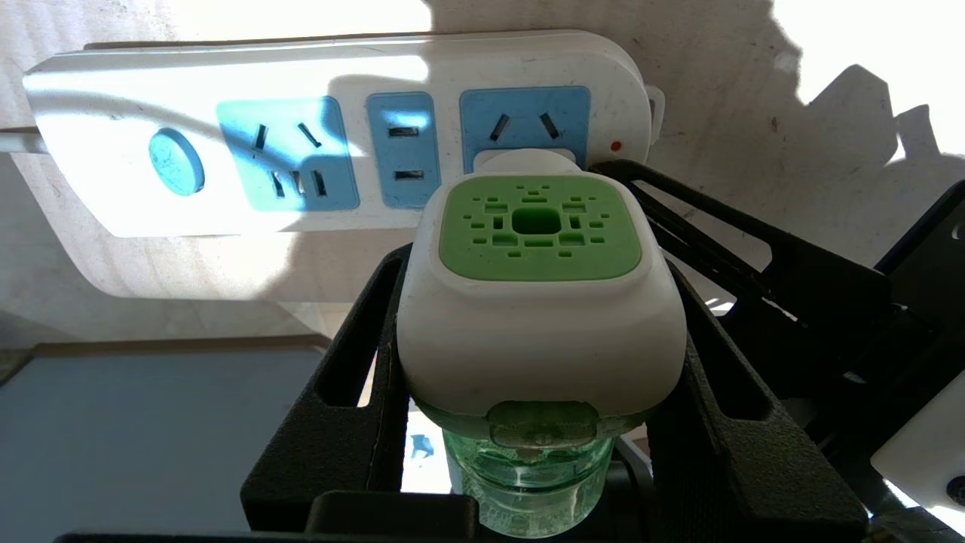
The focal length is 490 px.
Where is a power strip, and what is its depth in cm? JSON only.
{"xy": [292, 136], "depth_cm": 14.2}
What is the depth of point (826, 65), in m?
0.16
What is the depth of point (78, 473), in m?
1.07
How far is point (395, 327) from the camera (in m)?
0.09
